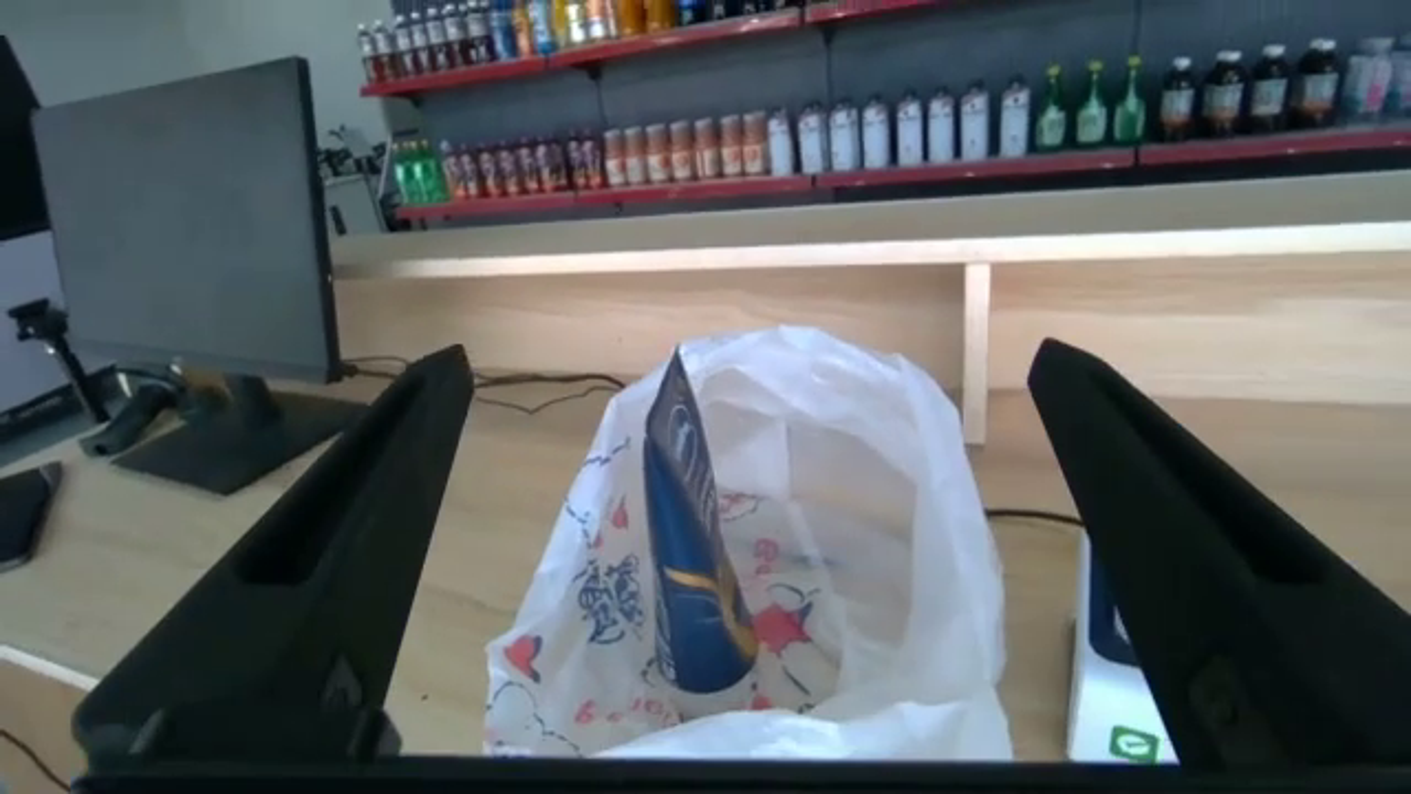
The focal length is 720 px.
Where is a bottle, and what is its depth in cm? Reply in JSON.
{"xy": [1178, 87], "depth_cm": 176.7}
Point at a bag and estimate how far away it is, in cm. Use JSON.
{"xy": [854, 530], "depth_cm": 48.2}
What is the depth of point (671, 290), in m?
0.750
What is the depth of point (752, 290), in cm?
71.5
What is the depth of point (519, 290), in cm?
82.5
